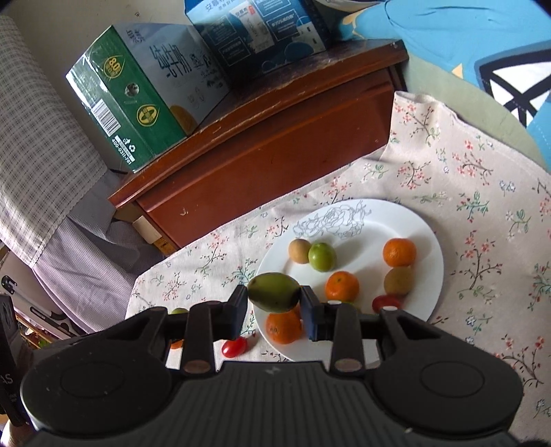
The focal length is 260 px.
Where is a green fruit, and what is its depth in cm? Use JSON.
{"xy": [274, 292], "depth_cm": 13.9}
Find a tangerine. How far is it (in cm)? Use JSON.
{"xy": [398, 252], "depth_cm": 21.1}
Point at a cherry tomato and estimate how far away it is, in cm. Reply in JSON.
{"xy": [232, 348], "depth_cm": 25.0}
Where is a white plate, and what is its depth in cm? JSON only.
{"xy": [358, 227], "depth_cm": 29.2}
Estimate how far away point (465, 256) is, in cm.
20.1
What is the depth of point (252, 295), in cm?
14.1
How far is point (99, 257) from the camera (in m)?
0.507
